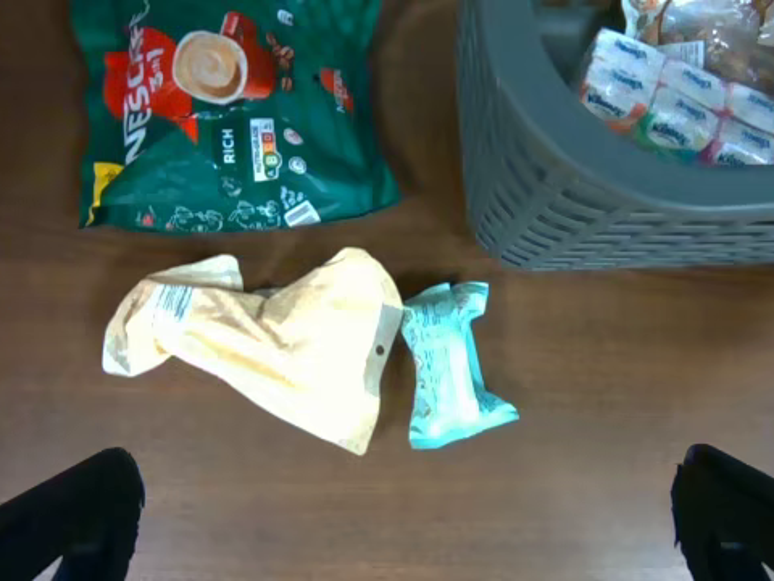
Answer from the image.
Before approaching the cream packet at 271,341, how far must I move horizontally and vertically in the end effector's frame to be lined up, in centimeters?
Left by 11.3 centimeters and down by 12.8 centimeters.

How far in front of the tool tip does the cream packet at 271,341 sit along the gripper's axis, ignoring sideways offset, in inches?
10.1 inches.

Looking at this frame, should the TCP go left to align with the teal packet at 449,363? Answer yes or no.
No.

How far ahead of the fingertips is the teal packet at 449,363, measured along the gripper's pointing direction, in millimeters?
245 millimeters.

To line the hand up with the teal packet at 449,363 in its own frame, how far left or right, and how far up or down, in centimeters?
Right by 1.6 centimeters and down by 14.0 centimeters.

